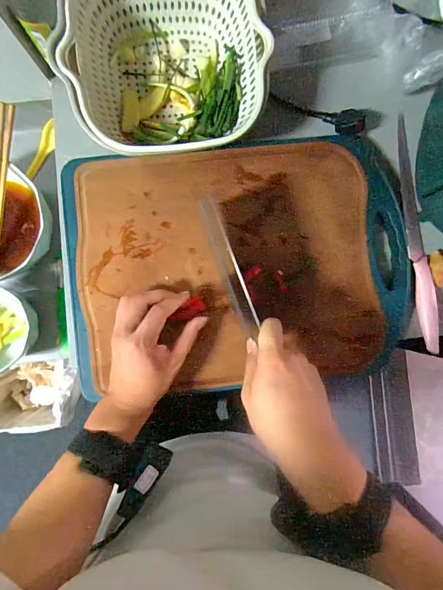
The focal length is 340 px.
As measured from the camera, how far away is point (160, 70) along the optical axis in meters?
0.421

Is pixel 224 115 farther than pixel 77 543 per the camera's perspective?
Yes

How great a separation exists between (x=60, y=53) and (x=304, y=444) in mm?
435

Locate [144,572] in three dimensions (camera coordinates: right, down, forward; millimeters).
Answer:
(-56, 202, 248)

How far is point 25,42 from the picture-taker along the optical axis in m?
0.378

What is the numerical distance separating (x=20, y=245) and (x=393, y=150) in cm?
54.7

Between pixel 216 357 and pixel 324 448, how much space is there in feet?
0.551

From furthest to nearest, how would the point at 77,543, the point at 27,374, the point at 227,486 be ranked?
the point at 27,374, the point at 227,486, the point at 77,543

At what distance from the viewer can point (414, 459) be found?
4.302ft

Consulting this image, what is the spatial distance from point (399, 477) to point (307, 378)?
4.319 feet

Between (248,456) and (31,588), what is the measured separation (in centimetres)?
23.3

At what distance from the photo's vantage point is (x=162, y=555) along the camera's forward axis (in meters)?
0.267

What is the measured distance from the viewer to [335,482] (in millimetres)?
269

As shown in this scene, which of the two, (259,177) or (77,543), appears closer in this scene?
(77,543)

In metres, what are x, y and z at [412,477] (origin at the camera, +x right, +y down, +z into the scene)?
(0.733, 0.702, 1.308)

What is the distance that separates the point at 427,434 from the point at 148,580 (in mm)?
1403

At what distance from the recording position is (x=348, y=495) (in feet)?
0.862

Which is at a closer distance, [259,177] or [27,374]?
[259,177]

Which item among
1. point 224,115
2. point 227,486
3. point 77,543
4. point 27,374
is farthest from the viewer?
point 27,374

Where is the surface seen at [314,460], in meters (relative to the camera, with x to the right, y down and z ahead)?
(0.076, 0.135, 0.277)

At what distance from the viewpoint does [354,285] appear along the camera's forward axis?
0.419m

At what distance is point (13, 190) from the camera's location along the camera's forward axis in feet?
1.608

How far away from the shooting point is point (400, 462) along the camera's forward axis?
131.2cm
